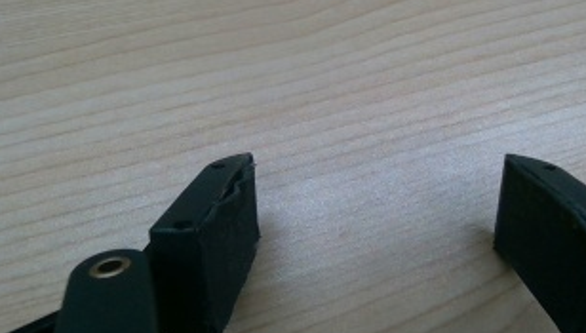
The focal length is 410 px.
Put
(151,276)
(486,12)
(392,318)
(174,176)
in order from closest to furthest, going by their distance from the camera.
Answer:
(151,276), (392,318), (174,176), (486,12)

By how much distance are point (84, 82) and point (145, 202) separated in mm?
52

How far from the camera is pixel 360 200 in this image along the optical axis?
0.110m

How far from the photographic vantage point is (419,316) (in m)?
0.094

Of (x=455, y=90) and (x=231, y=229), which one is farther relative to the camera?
(x=455, y=90)

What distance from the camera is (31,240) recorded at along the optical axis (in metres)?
0.114

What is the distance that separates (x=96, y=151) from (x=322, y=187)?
0.067m

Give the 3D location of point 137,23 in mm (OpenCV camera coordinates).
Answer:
(-54, -51, 152)

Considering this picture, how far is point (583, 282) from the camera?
0.061 meters

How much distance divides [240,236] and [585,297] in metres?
0.061

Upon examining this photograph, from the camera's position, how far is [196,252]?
67 mm

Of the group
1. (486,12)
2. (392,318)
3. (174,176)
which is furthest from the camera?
(486,12)

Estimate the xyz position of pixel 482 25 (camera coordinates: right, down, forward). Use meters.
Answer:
(0.067, -0.050, 0.138)

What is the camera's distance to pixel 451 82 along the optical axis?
0.415 feet

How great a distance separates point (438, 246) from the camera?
101mm

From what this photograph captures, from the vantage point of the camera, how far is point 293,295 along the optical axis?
10.0cm

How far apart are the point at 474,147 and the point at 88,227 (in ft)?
0.353

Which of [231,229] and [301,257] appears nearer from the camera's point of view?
[231,229]

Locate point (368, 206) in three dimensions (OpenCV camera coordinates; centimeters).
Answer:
(2.0, 1.1, 10.9)

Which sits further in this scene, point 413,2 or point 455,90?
point 413,2

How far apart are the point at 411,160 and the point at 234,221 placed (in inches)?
2.25

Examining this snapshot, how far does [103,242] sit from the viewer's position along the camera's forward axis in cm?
11.1

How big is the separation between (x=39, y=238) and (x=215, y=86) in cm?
6.4
